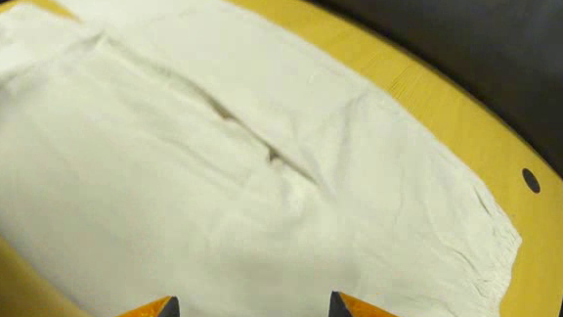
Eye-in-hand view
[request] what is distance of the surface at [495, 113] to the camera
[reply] 56.7 cm
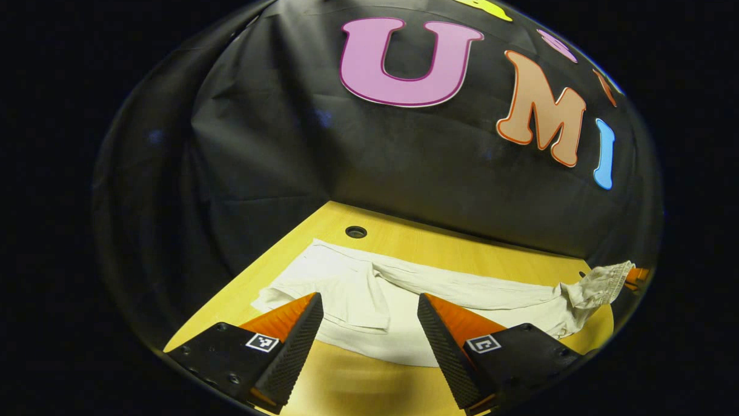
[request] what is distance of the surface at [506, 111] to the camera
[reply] 8.9 cm
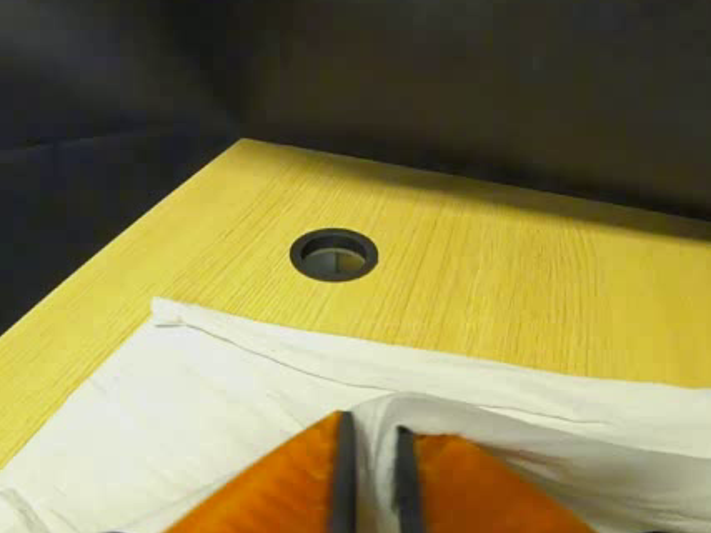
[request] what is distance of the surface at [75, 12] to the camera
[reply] 27.9 cm
